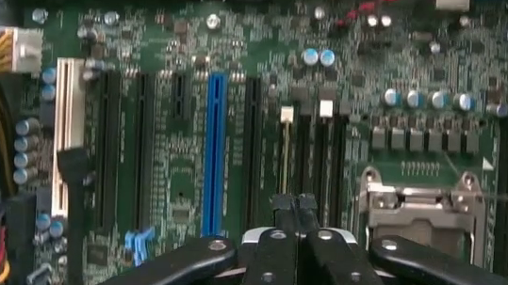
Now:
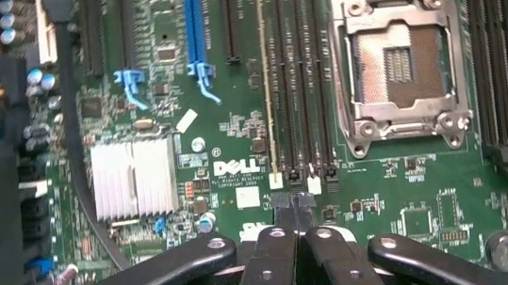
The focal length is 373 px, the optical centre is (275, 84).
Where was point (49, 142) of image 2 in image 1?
[50, 283]
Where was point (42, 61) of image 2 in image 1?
[54, 213]
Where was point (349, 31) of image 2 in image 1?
[370, 223]
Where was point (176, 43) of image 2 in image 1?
[192, 203]
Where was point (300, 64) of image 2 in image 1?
hidden
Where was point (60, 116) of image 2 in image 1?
[65, 258]
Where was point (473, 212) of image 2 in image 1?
out of view
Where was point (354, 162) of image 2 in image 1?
out of view
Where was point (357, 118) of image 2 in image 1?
out of view
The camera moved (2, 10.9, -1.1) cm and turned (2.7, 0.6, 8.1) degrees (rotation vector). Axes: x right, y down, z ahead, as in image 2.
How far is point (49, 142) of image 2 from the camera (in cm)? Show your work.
Match in image 1: (50, 283)
Lens distortion: small
Without the rotation = (50, 283) rotated by (-2.7, -0.6, -8.1) degrees = (71, 339)
Disparity in y = 339 - 142 = 197 px
Pixels from centre = 339 - 84 = 255 px
Depth = (focal length * move down - pixels from centre * move ahead) / disparity = (373 * 10.9 - 255 * (-1.1)) / 197 = (4065.7 - (-280.5)) / 197 = 4346.2 / 197 = 22.1 cm
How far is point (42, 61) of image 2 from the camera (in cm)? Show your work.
Match in image 1: (54, 213)
Lens distortion: small
Without the rotation = (54, 213) rotated by (-2.7, -0.6, -8.1) degrees = (66, 265)
Disparity in y = 265 - 61 = 204 px
Pixels from centre = 265 - 84 = 181 px
Depth = (focal length * move down - pixels from centre * move ahead) / disparity = (373 * 10.9 - 181 * (-1.1)) / 204 = (4065.7 - (-199.1)) / 204 = 4264.8 / 204 = 20.9 cm
